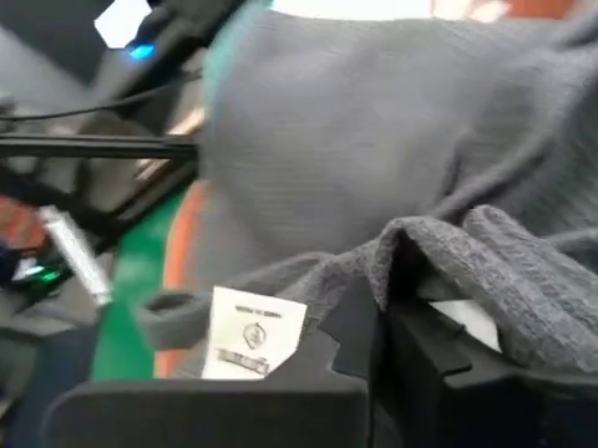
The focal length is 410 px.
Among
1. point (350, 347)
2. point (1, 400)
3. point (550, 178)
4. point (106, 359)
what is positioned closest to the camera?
point (350, 347)

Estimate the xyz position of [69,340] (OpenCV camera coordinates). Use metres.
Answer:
(-0.713, 0.364, 1.324)

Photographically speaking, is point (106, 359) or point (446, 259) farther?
point (106, 359)

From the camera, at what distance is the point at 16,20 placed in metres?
2.513

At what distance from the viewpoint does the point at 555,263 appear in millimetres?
82

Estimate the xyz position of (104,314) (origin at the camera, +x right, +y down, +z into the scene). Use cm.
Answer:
(-25.5, 11.9, 55.6)

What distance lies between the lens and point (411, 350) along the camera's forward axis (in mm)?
72

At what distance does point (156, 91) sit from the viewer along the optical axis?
0.784 m

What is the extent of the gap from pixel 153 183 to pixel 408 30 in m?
0.522

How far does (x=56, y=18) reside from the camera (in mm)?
2717

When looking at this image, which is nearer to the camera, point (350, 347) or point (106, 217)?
point (350, 347)

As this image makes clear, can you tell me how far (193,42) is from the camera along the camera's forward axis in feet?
2.491

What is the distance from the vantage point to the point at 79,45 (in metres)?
2.785

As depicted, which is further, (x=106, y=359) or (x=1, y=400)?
(x=1, y=400)

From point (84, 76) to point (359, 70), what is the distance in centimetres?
307.8

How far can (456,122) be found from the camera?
135 millimetres

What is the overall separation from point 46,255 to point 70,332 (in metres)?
0.713

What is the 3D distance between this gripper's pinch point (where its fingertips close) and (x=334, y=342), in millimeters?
43

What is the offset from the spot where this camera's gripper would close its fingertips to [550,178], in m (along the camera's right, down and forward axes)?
(0.051, -0.032, 0.001)

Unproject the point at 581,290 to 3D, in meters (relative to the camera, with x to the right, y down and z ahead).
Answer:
(0.058, 0.014, 0.077)

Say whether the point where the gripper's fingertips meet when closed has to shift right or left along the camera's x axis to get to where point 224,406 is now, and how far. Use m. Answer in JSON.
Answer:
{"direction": "left", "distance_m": 0.028}

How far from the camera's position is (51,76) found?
338.3 cm

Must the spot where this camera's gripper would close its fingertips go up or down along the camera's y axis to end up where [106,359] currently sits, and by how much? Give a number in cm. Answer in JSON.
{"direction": "down", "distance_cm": 14.1}

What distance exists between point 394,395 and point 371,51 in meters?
0.138

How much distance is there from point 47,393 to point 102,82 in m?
0.919

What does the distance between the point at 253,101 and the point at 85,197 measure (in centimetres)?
50.7

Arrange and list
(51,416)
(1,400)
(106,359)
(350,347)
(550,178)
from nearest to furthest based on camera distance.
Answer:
(51,416) < (350,347) < (550,178) < (106,359) < (1,400)
